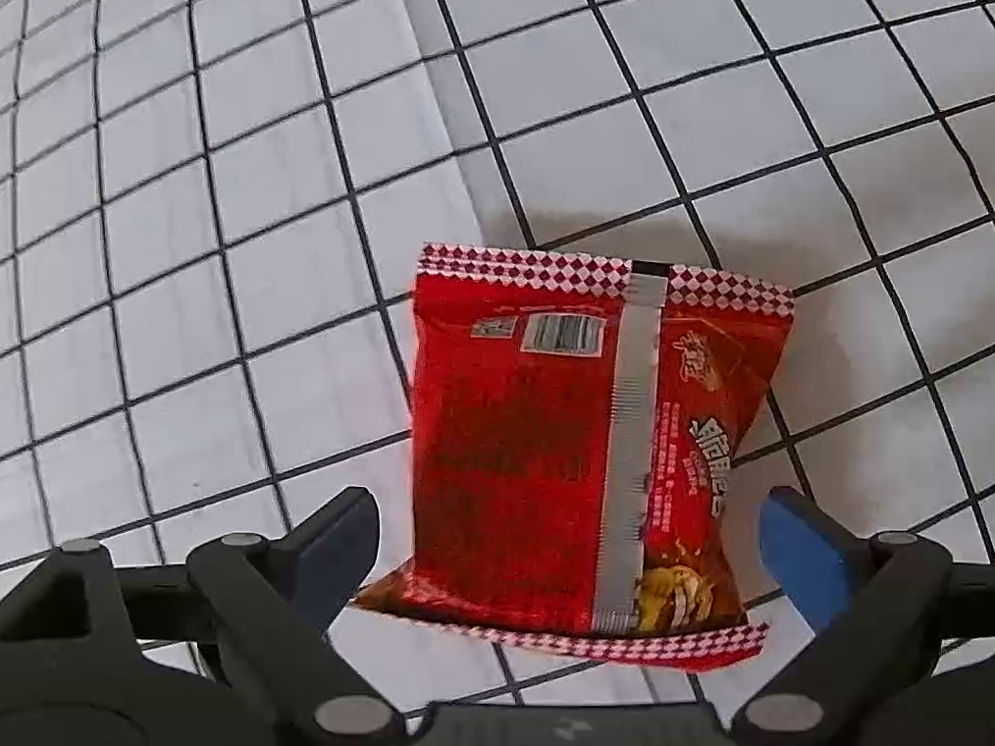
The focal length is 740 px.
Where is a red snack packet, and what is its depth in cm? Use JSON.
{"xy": [589, 455], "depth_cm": 16.1}
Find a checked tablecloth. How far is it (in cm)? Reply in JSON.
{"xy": [677, 14], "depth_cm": 23.1}
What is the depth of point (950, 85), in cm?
22.0
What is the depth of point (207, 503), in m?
0.20
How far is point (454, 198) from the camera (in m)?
0.22
